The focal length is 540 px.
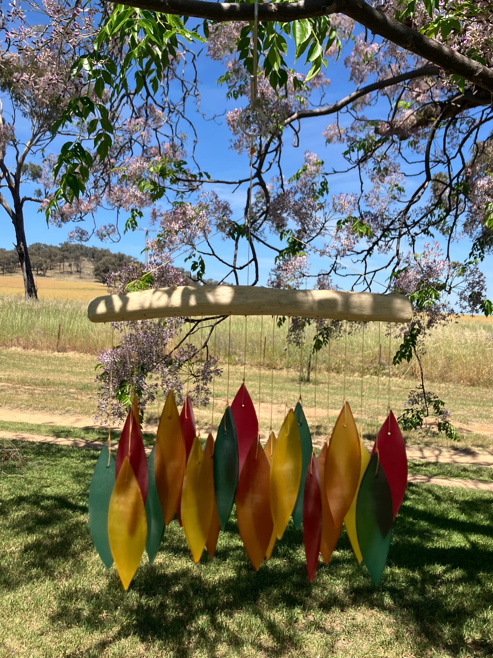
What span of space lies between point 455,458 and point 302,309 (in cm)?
752

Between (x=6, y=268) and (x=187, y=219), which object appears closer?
(x=187, y=219)

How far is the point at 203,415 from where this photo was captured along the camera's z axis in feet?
31.5

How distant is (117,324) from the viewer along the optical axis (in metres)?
4.07

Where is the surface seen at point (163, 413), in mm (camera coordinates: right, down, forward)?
(-218, 222, 1409)

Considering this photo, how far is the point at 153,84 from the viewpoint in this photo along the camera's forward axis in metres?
2.90

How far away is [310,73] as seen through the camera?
6.47ft

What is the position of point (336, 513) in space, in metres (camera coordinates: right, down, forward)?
(0.23, 0.47, 1.39)

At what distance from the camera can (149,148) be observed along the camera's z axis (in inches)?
264

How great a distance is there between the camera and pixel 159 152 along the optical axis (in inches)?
220

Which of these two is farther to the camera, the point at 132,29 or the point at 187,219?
the point at 187,219

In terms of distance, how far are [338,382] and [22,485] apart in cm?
768

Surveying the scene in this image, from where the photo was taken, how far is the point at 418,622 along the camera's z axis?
10.6 feet

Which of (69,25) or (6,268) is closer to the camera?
(69,25)

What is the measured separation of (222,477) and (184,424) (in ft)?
0.60

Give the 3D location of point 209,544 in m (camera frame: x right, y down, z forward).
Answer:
(-0.10, 0.60, 1.49)

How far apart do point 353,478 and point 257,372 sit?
1086cm

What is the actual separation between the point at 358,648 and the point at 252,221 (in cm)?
340

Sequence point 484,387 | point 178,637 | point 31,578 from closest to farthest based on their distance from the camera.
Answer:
point 178,637
point 31,578
point 484,387

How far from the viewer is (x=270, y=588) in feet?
11.8

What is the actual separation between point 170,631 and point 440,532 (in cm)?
275

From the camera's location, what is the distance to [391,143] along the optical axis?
6.38 meters

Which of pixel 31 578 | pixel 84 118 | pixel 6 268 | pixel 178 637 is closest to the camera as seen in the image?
pixel 84 118
